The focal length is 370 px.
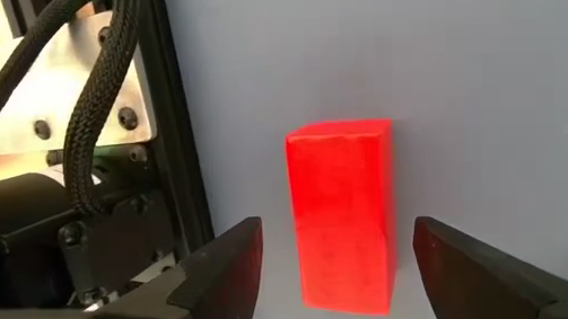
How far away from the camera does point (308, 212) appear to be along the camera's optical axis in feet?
0.39

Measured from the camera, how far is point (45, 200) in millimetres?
117

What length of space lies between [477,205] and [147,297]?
113 millimetres

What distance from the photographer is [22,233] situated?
10.5 centimetres

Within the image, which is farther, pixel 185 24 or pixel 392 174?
pixel 185 24

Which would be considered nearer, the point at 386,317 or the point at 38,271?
the point at 38,271

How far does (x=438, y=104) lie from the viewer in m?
0.12

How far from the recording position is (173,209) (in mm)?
145

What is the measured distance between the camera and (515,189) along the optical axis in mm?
120

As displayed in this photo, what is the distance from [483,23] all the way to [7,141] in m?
0.20

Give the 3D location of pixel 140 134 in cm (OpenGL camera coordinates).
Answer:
(-5.8, 1.0, -15.2)

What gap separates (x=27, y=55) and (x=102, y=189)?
55 mm

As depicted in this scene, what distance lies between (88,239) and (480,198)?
0.13m

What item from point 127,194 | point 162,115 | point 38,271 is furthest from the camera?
point 162,115

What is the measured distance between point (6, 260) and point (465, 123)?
14.8 centimetres

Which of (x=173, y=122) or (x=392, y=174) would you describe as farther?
(x=173, y=122)

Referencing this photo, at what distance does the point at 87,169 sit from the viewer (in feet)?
0.36

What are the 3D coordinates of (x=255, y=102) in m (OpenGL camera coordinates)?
(-0.011, 0.024, -0.153)

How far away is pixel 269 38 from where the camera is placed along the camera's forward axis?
143 mm

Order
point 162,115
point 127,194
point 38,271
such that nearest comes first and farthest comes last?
point 38,271 < point 127,194 < point 162,115

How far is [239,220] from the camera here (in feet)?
0.57

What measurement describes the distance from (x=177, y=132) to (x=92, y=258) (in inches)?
2.45

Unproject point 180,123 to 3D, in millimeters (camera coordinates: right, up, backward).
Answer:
(-45, 16, -162)
